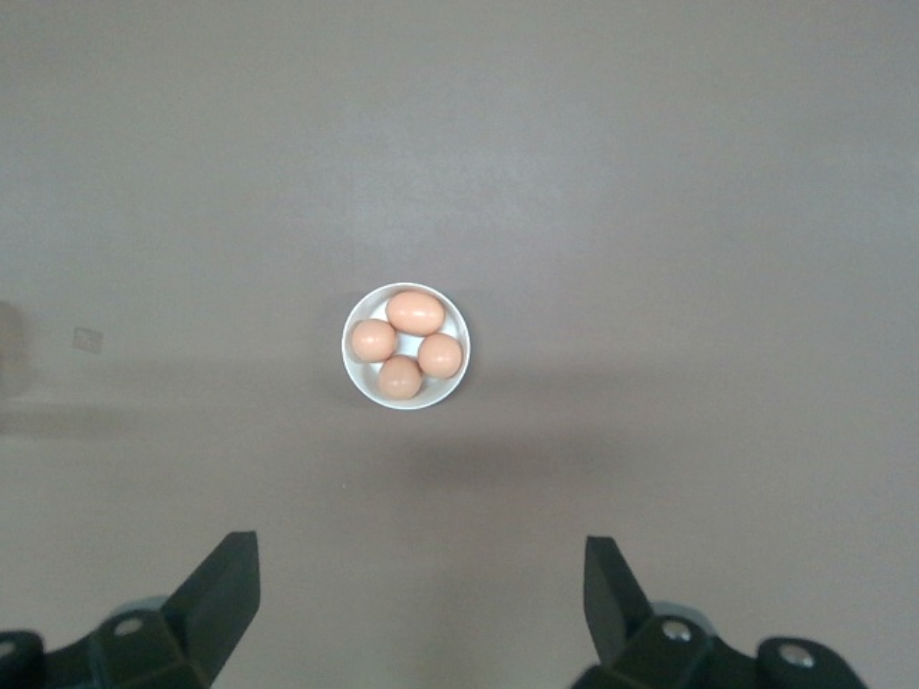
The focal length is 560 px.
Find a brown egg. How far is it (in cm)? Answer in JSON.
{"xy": [399, 373], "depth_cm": 51.8}
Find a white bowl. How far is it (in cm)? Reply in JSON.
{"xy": [371, 307], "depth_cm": 53.2}
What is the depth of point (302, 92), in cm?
53.1
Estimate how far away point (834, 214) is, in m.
0.54
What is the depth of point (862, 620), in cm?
59.0
